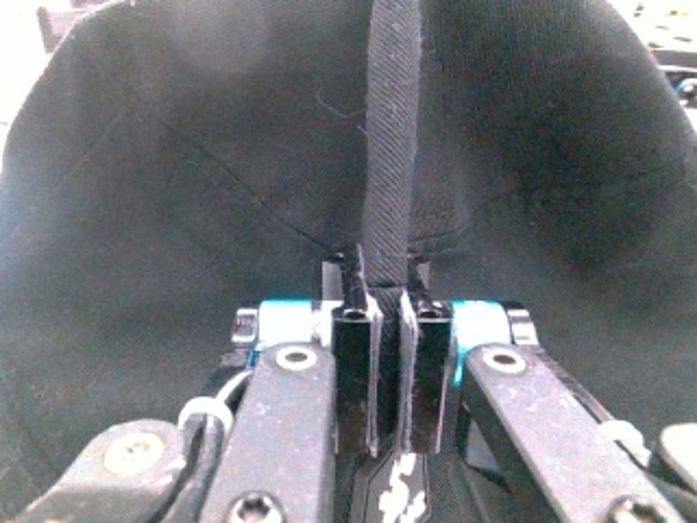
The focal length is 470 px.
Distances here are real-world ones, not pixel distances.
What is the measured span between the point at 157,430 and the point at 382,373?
4.6cm

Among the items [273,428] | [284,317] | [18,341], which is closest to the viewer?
[273,428]

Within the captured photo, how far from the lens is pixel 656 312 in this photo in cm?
17.2

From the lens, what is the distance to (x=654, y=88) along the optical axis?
15.1 cm

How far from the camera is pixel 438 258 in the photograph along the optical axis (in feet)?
0.556

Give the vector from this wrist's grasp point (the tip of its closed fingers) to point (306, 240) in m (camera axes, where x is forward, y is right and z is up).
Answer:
(0.052, -0.019, 0.015)

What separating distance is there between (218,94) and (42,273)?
8.3cm

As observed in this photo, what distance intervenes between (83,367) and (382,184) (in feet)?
0.380

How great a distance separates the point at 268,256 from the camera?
0.540ft

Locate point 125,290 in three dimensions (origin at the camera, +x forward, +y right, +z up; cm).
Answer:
(15.8, -7.7, -1.0)

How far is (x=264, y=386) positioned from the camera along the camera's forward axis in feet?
0.228

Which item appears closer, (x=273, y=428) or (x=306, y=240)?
(x=273, y=428)

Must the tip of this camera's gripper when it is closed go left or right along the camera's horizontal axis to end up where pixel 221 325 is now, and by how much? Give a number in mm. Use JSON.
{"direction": "left", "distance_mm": 48}

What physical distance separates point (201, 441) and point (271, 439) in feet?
0.039

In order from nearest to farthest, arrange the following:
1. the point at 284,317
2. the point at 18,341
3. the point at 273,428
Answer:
the point at 273,428, the point at 284,317, the point at 18,341

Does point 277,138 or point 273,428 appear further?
point 277,138

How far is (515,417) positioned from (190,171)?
0.133 metres

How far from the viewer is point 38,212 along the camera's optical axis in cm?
14.8

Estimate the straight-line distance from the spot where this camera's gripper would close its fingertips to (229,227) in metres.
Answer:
0.070

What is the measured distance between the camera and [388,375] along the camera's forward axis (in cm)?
9.5

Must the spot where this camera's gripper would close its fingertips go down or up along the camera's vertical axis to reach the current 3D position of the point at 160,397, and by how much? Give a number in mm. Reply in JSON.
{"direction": "down", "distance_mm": 36}

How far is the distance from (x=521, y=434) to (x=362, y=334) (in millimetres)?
32

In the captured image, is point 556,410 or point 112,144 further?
point 112,144

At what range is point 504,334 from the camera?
87mm

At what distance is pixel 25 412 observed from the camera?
0.137 m

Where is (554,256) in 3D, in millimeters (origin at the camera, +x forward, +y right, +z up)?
(176, 75, 2)

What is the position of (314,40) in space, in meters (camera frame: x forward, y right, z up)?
(0.148, -0.011, 0.070)
